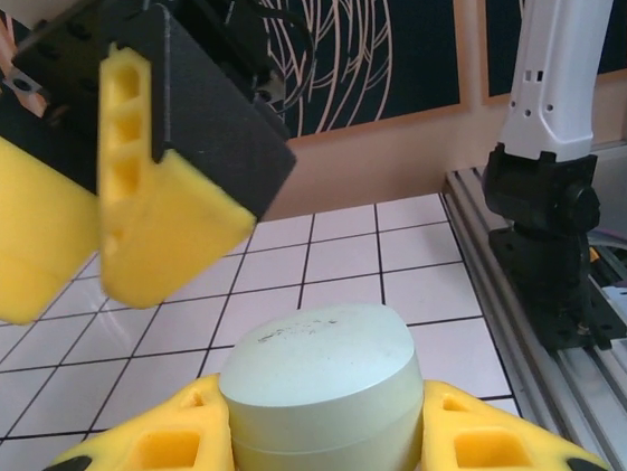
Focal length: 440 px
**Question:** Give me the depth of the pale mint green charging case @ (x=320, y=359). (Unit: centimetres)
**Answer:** 8.0 centimeters.

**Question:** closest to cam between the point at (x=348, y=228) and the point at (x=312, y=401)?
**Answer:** The point at (x=312, y=401).

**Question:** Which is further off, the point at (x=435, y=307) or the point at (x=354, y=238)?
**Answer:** The point at (x=354, y=238).

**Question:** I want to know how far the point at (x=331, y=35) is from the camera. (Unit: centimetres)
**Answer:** 65.8 centimeters.

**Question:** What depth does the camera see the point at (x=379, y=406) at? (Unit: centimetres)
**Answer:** 7.1 centimeters.

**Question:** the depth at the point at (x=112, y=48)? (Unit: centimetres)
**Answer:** 11.5 centimeters.

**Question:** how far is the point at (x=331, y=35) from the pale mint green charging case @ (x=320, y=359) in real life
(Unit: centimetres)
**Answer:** 66.0 centimeters.

